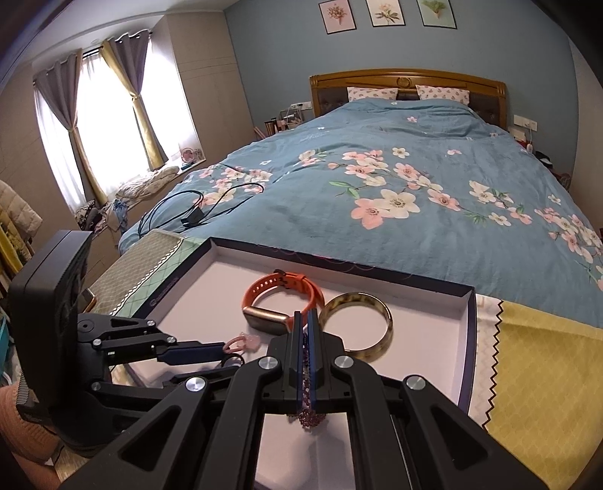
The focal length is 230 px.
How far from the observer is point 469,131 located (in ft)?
3.232

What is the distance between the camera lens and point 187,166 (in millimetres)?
2107

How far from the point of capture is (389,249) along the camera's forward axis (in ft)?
1.173

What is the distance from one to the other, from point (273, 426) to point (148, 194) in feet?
7.241

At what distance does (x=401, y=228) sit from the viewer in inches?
14.76

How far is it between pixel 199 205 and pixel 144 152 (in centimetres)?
203.9

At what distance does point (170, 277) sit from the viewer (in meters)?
0.239

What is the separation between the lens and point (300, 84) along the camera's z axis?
6.221ft

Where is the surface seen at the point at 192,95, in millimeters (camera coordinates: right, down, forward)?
(-1133, -1689, 1719)

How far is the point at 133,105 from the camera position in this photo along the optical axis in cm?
148.3

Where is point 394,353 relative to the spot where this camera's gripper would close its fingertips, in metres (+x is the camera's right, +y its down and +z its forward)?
(0.070, 0.035, 0.031)

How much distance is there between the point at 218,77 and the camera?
72.84 inches

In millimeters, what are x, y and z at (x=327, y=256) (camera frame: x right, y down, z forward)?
(42, -8, 395)

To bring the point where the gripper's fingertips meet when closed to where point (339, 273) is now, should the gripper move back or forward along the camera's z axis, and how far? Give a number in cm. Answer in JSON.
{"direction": "forward", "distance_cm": 8.3}

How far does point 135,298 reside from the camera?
26.8cm

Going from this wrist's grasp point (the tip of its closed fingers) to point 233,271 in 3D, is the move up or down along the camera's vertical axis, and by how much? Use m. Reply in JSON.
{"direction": "up", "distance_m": 0.023}

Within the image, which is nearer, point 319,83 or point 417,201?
point 417,201

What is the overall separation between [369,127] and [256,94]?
6.725 feet

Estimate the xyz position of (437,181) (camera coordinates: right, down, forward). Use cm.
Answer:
(37.7, -22.2, 54.1)

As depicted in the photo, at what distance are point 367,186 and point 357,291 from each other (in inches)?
13.36

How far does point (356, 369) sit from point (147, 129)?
2.705 meters

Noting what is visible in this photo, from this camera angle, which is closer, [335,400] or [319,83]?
[335,400]

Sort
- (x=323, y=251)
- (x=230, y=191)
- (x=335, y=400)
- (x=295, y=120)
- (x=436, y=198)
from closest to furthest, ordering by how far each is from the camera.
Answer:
1. (x=335, y=400)
2. (x=323, y=251)
3. (x=436, y=198)
4. (x=230, y=191)
5. (x=295, y=120)

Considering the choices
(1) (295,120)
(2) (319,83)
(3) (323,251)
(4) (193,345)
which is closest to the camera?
(4) (193,345)

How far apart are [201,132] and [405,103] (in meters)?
1.958

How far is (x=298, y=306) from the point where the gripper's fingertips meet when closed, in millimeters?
84

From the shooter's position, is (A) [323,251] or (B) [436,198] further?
(B) [436,198]
